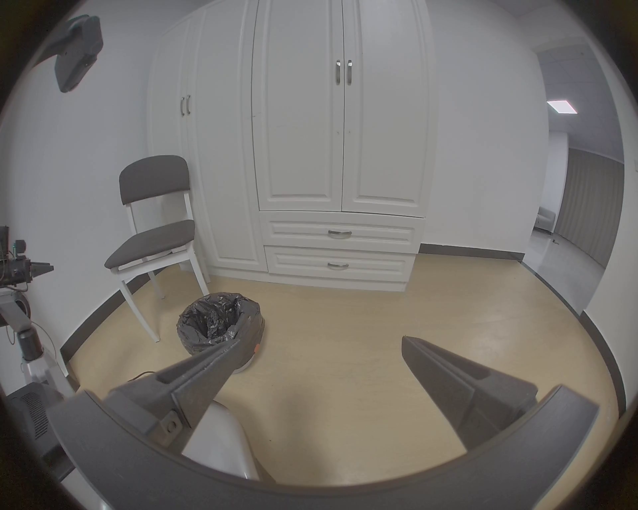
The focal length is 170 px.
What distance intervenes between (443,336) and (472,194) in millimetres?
1181

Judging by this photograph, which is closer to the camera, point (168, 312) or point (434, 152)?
point (434, 152)

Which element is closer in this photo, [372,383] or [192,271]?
[372,383]

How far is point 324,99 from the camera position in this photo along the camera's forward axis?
0.546 meters

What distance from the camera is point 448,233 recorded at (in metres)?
1.257

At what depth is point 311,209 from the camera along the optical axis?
2.544 ft

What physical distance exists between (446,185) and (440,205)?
6.37 inches

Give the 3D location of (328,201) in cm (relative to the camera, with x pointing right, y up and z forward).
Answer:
(4.3, 24.1, 75.1)

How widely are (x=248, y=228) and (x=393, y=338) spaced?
34.72 inches

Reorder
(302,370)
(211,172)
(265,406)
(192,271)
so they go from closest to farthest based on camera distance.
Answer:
1. (265,406)
2. (302,370)
3. (211,172)
4. (192,271)

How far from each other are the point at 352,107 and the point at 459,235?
1.358m

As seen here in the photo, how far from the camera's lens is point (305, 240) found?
0.847 m

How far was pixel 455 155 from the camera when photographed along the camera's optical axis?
3.173ft

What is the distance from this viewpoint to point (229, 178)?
2.461 ft

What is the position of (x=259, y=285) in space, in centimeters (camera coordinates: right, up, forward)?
(-36.0, -18.2, 100.9)

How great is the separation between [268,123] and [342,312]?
36.89 inches

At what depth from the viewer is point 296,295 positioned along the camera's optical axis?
940mm

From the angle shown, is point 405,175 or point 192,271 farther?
point 192,271

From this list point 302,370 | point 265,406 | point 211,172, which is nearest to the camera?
point 265,406

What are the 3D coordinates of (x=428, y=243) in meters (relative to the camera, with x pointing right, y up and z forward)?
(0.948, 0.102, 1.330)

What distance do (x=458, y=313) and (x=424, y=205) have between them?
615mm

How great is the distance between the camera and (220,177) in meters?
0.752

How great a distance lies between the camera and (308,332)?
0.712 metres
